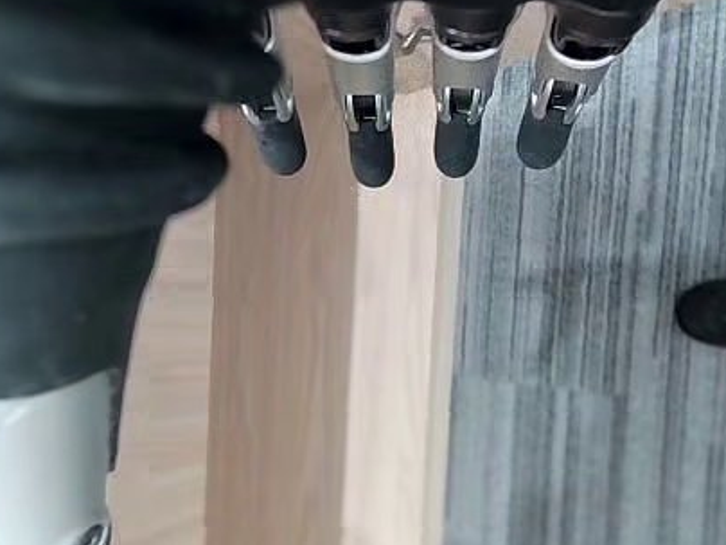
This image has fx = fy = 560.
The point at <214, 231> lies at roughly 30.1 inches from the camera.
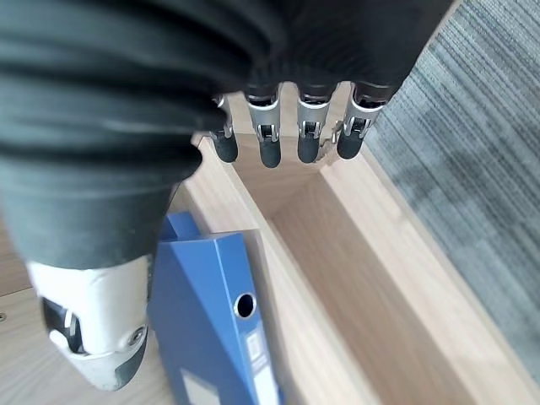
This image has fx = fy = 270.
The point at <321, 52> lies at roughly 2.6 inches from the camera.
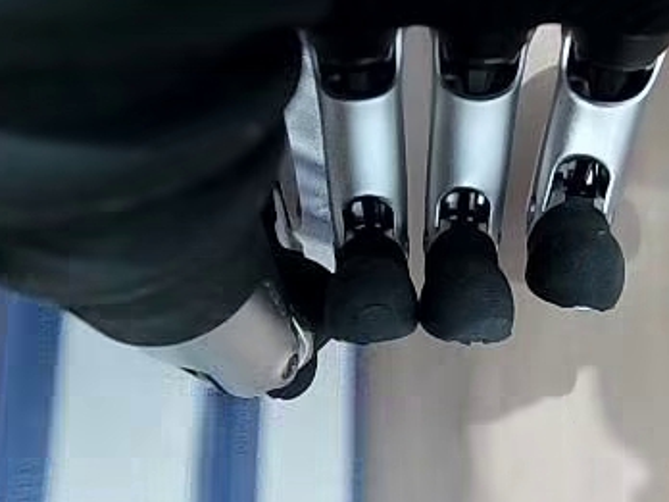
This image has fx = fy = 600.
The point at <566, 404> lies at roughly 6.3 inches from the camera.
